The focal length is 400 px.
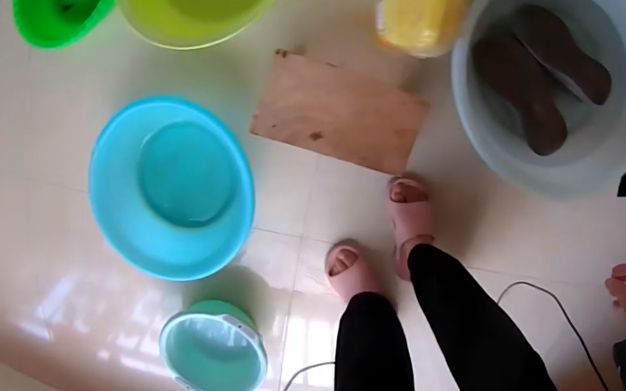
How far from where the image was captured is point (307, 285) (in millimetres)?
921

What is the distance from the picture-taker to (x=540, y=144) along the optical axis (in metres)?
0.689

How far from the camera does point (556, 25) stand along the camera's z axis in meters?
0.625

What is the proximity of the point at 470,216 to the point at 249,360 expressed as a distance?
2.027ft

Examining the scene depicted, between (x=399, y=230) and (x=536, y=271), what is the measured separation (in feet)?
1.233

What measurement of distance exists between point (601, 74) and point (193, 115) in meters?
0.811

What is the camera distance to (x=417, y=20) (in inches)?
19.25

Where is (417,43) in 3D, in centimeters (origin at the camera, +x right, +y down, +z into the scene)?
(13.5, -21.3, 50.7)

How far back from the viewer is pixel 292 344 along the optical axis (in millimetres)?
1807

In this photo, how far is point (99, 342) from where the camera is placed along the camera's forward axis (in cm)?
144.6

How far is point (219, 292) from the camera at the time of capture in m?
1.001

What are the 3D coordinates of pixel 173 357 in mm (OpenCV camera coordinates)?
(-360, 376, 873)

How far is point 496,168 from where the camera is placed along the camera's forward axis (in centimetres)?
68.2

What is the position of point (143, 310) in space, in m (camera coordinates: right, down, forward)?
(-0.805, 0.496, 1.656)

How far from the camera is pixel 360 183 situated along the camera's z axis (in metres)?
0.837
